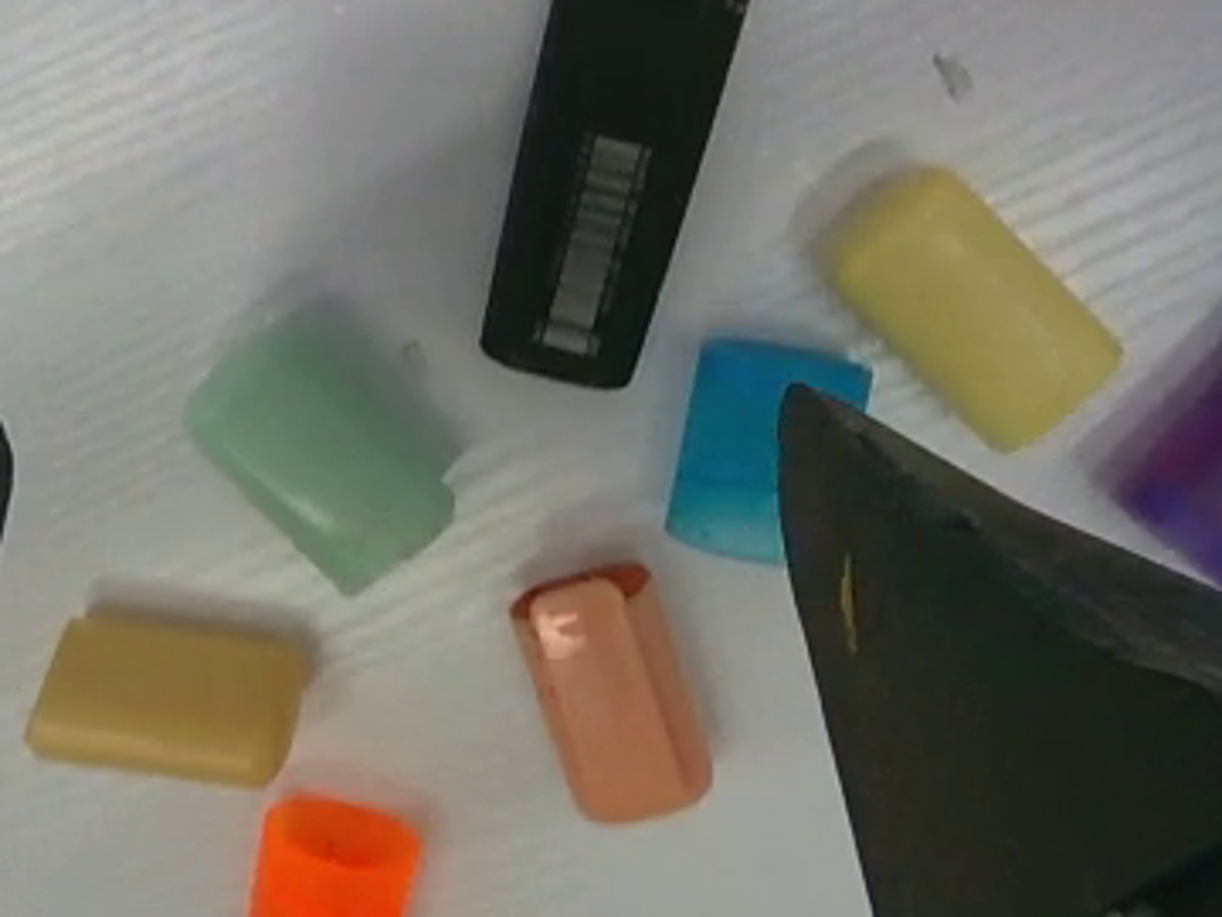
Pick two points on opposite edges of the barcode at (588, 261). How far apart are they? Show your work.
Actual size ≈ 3.2 cm
Endpoints: (566, 352), (618, 141)
Apparent size = sqrt((618 - 566)^2 + (352 - 141)^2) = 217 px
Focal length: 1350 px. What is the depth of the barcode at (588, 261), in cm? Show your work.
Depth = focal length * actual size / apparent size = 1350 * 3.2 / 217 = 19.9 cm
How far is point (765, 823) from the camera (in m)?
0.225
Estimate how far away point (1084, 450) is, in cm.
20.9
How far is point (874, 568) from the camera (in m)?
0.117
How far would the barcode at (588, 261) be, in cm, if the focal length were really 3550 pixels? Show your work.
Depth = focal length * actual size / apparent size = 3550 * 3.2 / 217 = 52.4 cm
